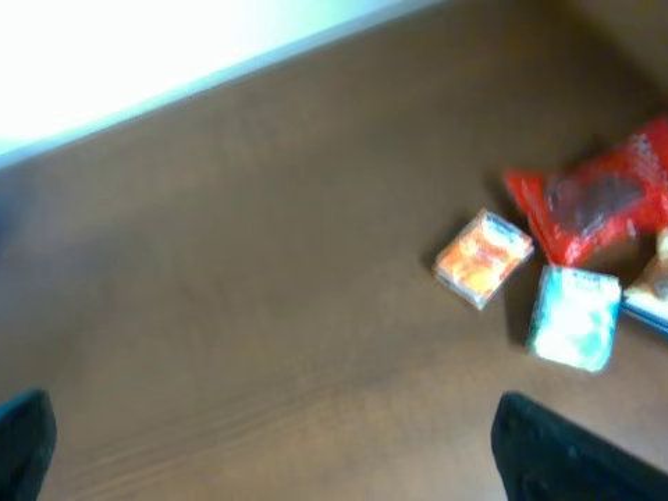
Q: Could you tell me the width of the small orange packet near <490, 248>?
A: ~57 mm
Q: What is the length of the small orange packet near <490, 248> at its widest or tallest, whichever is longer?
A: ~82 mm
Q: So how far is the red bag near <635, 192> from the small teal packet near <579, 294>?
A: ~113 mm
